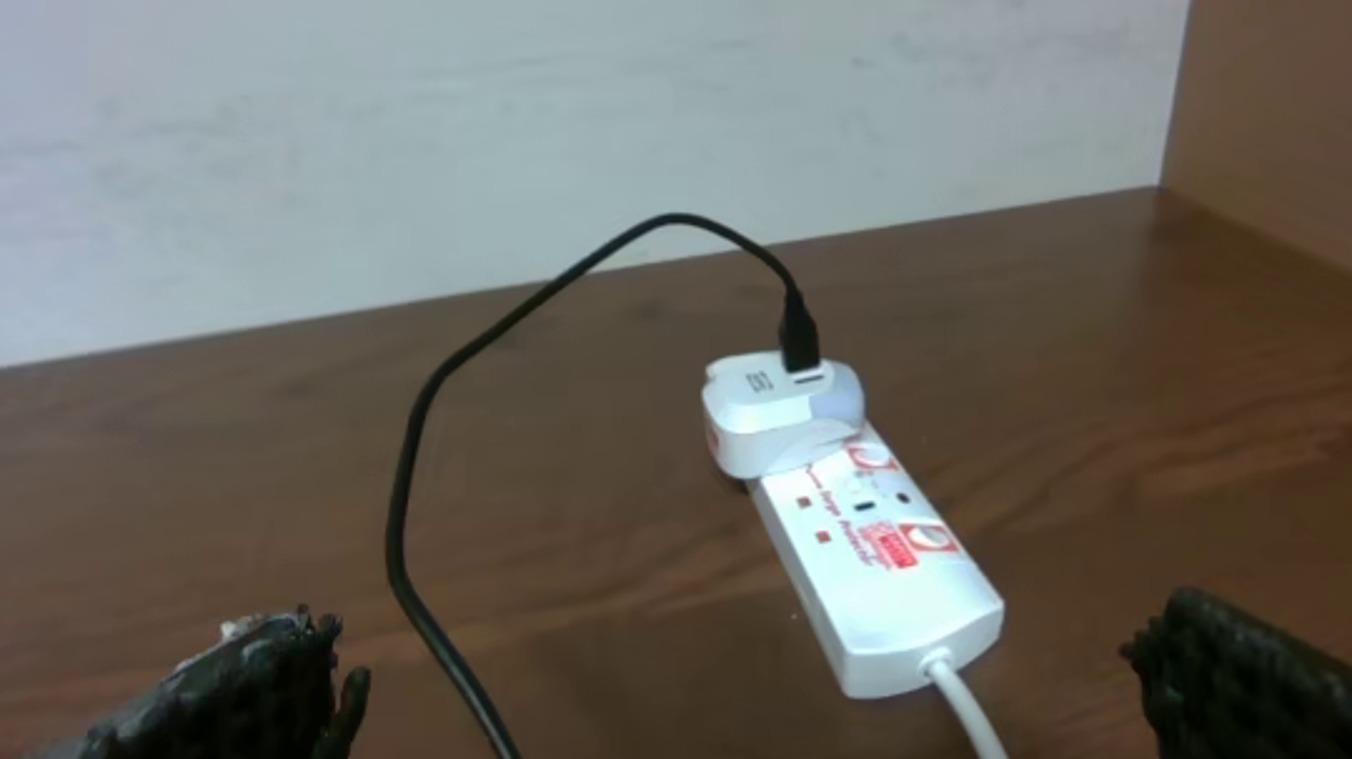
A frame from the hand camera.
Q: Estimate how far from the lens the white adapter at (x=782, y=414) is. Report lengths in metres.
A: 0.341 metres
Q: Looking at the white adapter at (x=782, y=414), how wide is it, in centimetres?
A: 6.9 centimetres
